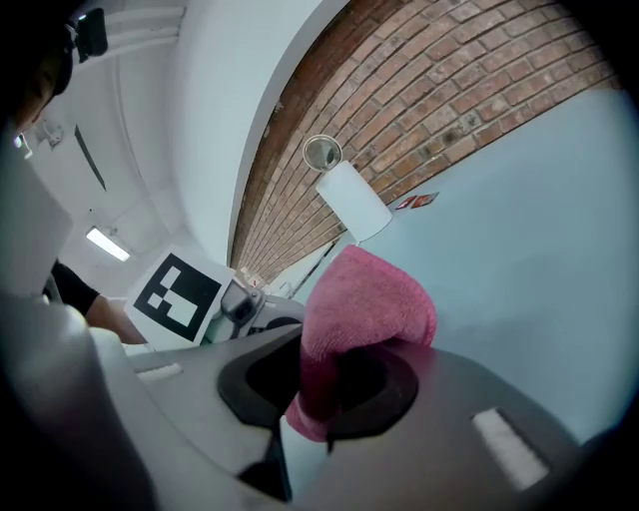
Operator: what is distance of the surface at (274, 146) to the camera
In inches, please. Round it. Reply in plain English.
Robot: The surface at (274, 146) appears at a camera distance of 27in.
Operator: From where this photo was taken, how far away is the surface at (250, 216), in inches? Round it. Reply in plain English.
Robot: The range from the camera to the surface at (250, 216) is 49in.
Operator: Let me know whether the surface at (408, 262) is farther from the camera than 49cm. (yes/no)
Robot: no
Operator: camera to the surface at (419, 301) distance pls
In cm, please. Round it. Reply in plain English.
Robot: The surface at (419, 301) is at a depth of 8cm.
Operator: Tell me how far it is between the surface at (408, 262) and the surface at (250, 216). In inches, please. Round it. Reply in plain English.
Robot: Going straight from the surface at (408, 262) to the surface at (250, 216) covers 52in.
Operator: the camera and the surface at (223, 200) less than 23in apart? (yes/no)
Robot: no
